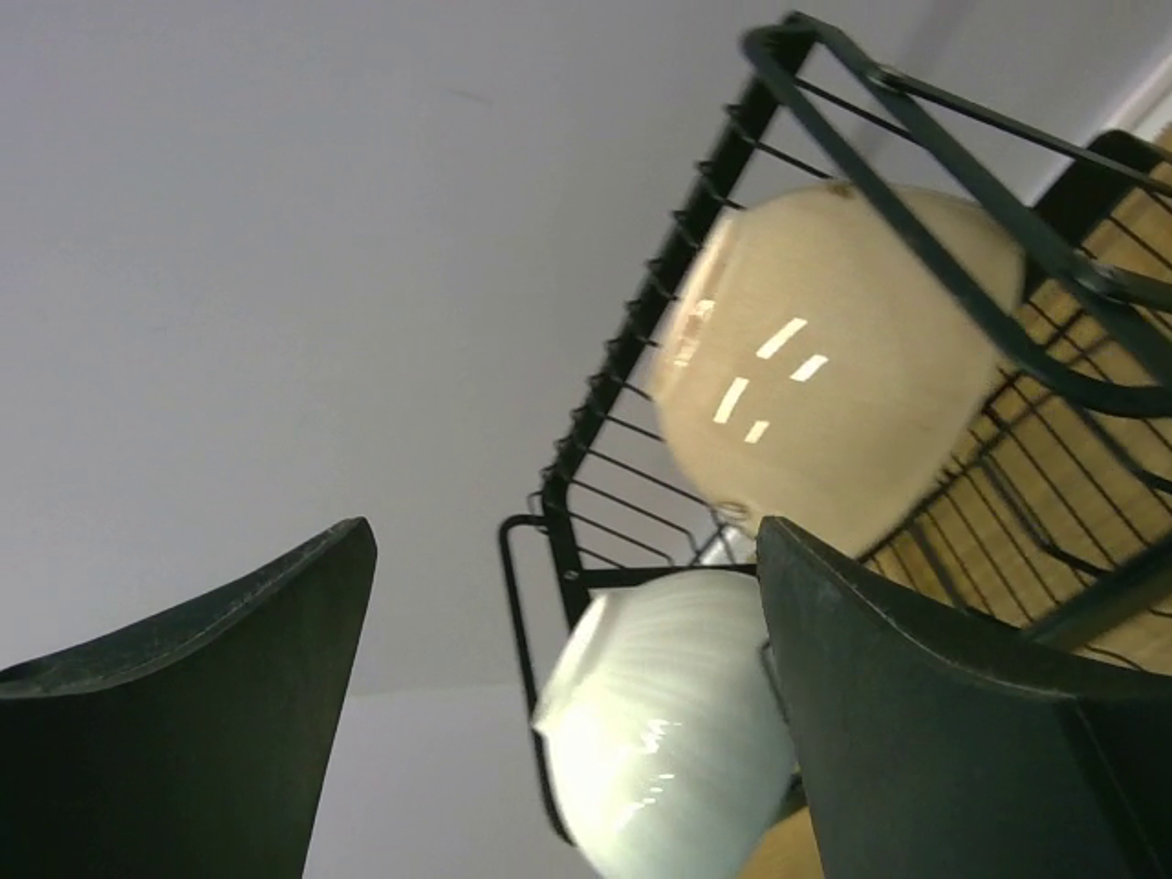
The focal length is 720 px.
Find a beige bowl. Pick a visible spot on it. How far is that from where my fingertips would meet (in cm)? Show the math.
Where the fingertips would meet: at (561, 538), depth ~ 14.9 cm
Beige bowl: at (819, 379), depth ~ 17.4 cm
Ahead = object depth - fingertip depth = 17.4 - 14.9 = 2.5 cm
Right of the fingertips ~ 6.1 cm
Down from the fingertips ~ -3.5 cm
Straight-line distance = sqrt(ahead**2 + right**2 + down**2) = sqrt(2.5**2 + 6.1**2 + (-3.5)**2) = 7.5 cm
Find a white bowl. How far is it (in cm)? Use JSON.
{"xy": [669, 749], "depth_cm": 21.3}
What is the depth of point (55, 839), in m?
0.07
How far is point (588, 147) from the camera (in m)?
0.34
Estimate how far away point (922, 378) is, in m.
0.16
